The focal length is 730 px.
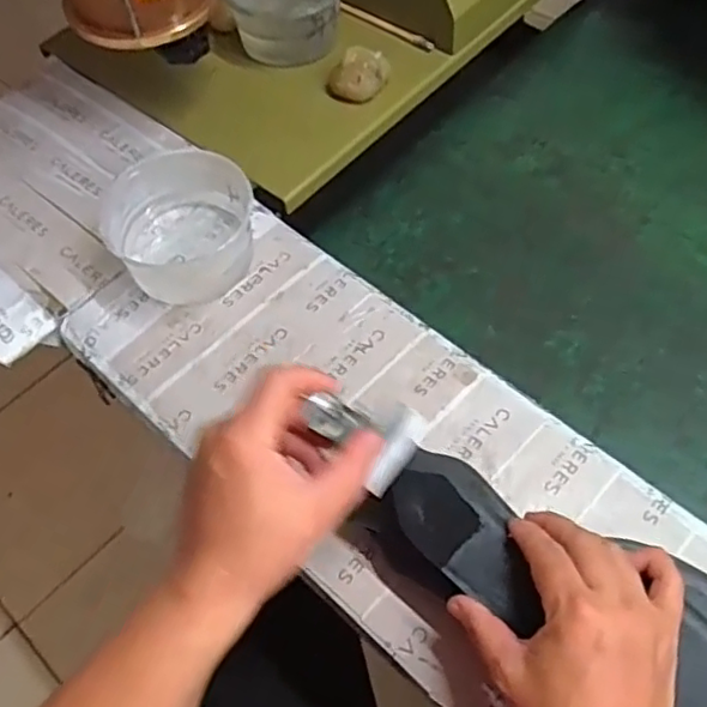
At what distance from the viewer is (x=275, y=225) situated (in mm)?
619

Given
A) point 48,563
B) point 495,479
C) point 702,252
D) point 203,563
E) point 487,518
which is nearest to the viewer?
point 203,563

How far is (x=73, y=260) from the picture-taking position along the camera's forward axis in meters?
0.61

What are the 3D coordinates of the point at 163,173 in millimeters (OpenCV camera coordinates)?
(-156, -148, 595)

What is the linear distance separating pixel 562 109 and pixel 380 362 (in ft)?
1.29

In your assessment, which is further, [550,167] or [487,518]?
[550,167]

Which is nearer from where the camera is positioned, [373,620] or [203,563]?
[203,563]

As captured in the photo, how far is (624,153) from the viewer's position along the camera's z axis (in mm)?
715

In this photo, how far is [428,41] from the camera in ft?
2.38

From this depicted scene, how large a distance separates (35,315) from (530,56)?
61.5 cm

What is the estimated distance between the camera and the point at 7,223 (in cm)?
63.2

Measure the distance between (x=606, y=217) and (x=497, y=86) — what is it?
22.8cm

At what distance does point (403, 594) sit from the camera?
1.488ft

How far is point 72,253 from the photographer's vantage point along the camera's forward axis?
0.61 meters

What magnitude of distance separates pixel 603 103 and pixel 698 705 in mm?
589

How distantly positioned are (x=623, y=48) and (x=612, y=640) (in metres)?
0.70

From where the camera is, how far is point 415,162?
2.468 ft

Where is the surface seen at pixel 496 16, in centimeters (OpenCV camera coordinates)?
(14.6, -34.5, 74.3)

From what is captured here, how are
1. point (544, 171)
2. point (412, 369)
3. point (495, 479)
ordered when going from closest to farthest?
point (495, 479) < point (412, 369) < point (544, 171)

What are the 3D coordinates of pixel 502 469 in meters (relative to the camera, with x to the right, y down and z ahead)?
(0.101, 0.079, 0.494)

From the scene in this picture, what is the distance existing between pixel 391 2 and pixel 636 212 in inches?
12.37

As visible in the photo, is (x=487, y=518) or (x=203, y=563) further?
(x=487, y=518)

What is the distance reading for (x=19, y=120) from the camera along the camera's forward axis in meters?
0.71
